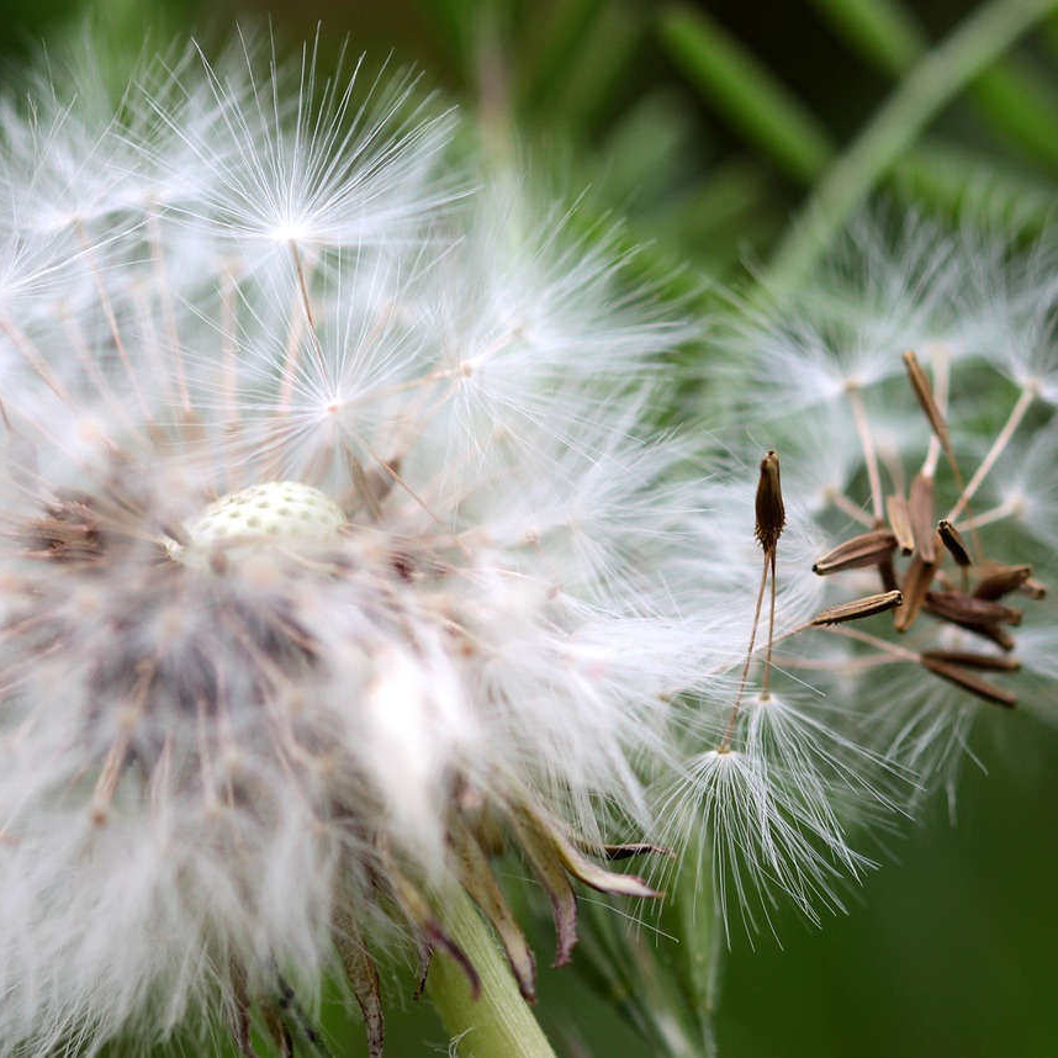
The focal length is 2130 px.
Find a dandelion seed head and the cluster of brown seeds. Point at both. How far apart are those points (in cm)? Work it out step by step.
Dandelion seed head: at (998, 480), depth ≈ 7.6 cm
Cluster of brown seeds: at (921, 567), depth ≈ 6.7 cm
Offset in the image plane ≈ 0.5 cm
Depth offset = 7.6 - 6.7 = 0.9 cm
Straight-line distance = √(offset in the image plane² + depth offset²) = √(0.5² + 0.9²) = 1.0 cm
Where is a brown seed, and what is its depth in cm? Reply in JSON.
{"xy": [926, 400], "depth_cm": 6.9}
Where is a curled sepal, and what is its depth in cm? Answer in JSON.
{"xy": [492, 905], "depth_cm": 6.0}
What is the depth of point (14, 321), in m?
0.068
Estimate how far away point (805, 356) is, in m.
0.075
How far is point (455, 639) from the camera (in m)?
0.062
